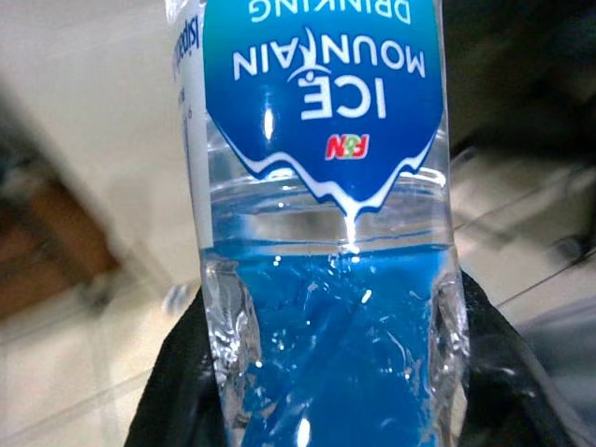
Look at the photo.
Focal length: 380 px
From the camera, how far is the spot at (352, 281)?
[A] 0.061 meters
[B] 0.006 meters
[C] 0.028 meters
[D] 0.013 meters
A

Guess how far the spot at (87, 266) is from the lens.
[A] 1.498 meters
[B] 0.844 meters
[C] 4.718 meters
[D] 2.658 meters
B

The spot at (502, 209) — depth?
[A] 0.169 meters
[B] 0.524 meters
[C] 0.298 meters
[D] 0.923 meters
D

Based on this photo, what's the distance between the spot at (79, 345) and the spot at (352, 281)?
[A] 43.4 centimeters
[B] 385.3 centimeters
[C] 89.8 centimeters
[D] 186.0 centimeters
C

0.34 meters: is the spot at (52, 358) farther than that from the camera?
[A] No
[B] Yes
B

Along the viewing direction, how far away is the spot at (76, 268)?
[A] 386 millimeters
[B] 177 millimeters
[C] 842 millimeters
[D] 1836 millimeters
C

